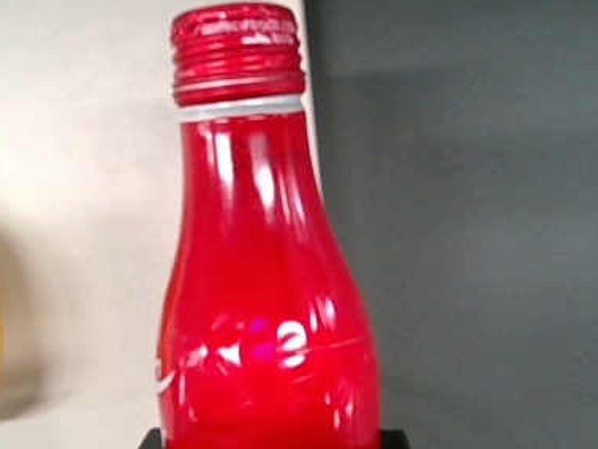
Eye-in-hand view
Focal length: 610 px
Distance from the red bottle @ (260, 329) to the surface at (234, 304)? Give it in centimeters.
Around 0.7 cm, point to point.
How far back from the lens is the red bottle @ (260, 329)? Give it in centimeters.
It's roughly 12.1 cm from the lens.
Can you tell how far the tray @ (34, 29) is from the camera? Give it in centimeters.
About 20.8 cm from the camera.
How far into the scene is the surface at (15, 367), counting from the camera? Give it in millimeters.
About 227 mm from the camera.
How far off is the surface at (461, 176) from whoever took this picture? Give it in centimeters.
The depth is 22.3 cm.
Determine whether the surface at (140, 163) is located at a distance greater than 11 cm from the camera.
yes
